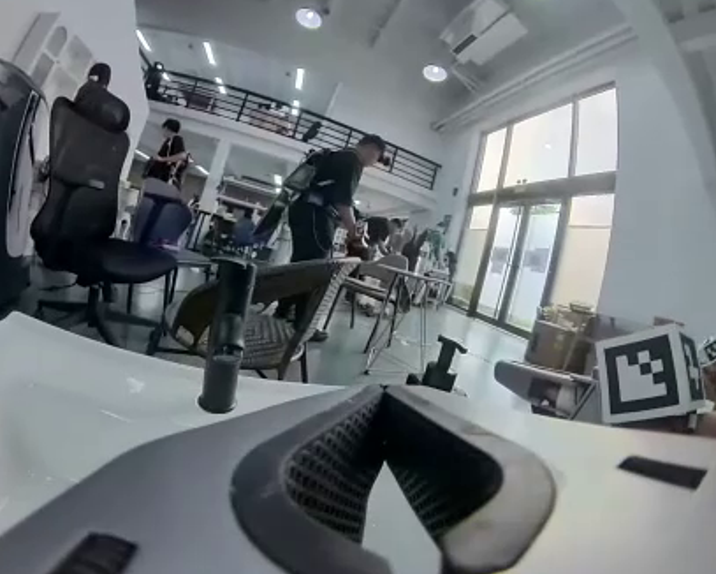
Out of the spot at (519, 210) and the spot at (474, 171), closest to the camera is the spot at (519, 210).
The distance between the lens and the spot at (463, 309) is five hundred eighteen centimetres.
From the viewpoint of this photo, the spot at (467, 34) is three hundred six centimetres away.
Depth comparison of the spot at (294, 88) and the spot at (254, 277): the farther is the spot at (294, 88).
Measured in 3D, the distance from the spot at (254, 277) to the spot at (467, 34) is five hundred thirty-seven centimetres.
In this image, the depth of the spot at (208, 175) is roughly four hundred eighty-one centimetres.
Between the spot at (519, 210) and the spot at (474, 171), the distance is one hundred sixty-six centimetres.
